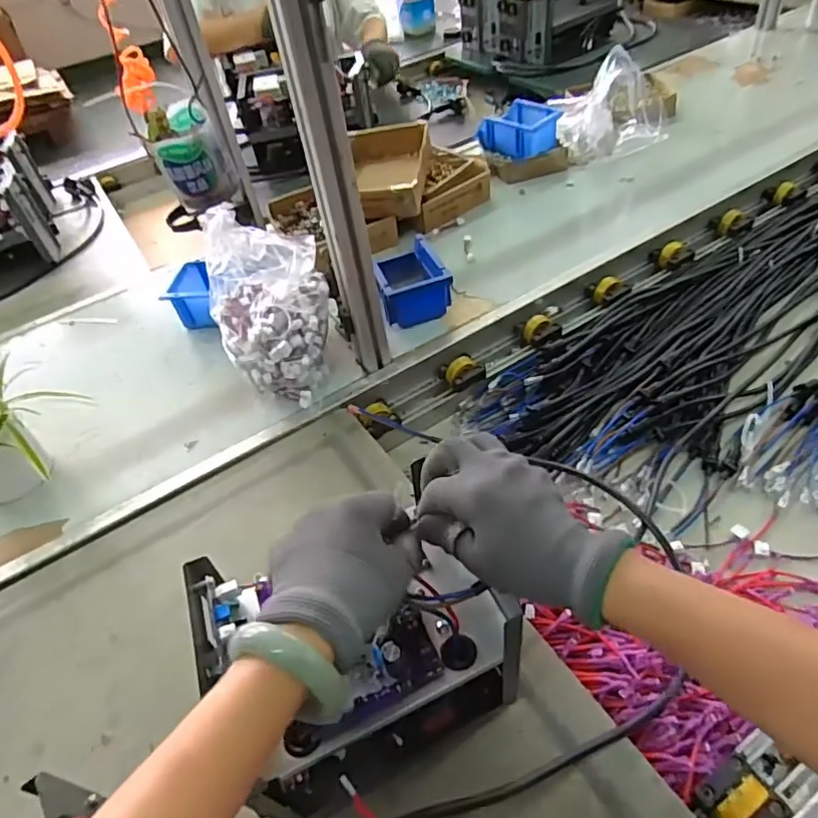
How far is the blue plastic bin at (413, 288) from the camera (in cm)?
88.3
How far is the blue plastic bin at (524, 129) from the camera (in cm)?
116.0
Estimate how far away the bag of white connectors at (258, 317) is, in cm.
76.8
